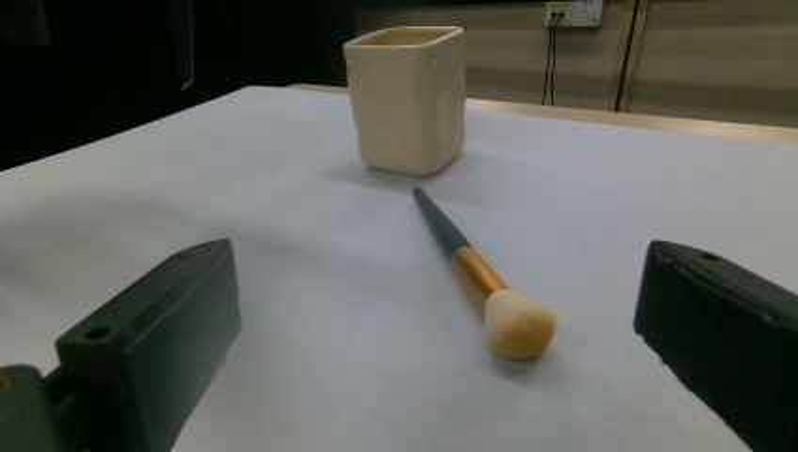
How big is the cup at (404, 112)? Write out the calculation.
Real span ≈ 13.4 cm
Opposite edges: (404, 27), (404, 174)
Span in pixels = 174 - 27 = 147 px
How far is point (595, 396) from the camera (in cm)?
17.3
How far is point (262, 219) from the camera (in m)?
0.326
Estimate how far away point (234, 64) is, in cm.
109.9
